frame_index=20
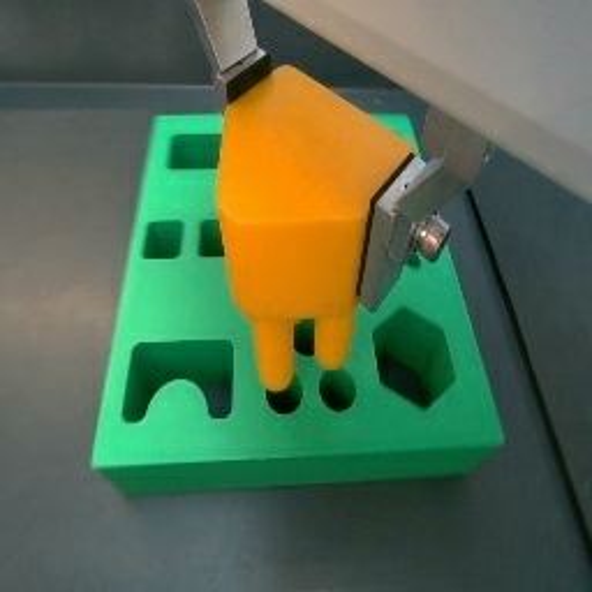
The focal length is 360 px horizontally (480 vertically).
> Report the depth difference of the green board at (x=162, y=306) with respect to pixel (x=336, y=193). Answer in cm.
11.8
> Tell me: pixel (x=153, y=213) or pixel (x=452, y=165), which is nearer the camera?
pixel (x=452, y=165)
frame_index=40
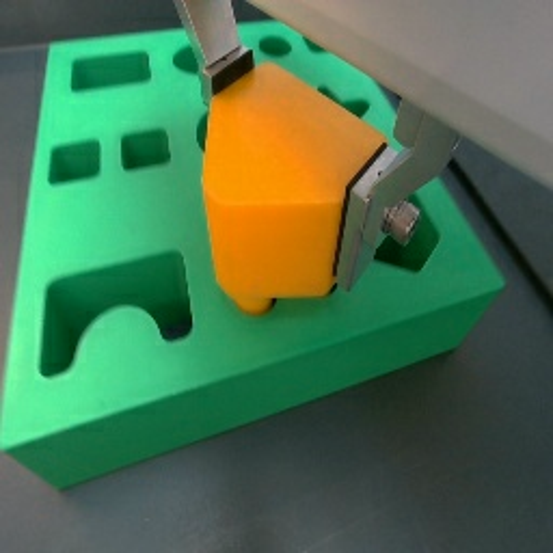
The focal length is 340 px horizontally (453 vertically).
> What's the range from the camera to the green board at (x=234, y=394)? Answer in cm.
14.7
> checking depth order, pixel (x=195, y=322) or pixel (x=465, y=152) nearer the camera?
pixel (x=195, y=322)
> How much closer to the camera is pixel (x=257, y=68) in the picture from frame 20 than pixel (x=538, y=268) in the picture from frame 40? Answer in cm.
8.4
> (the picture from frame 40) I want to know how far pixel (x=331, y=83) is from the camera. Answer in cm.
24.5
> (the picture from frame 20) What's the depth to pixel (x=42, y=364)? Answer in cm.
26.5
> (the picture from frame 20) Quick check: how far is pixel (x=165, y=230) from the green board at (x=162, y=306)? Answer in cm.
5.7
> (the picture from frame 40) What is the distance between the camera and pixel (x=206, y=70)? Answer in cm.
12.7
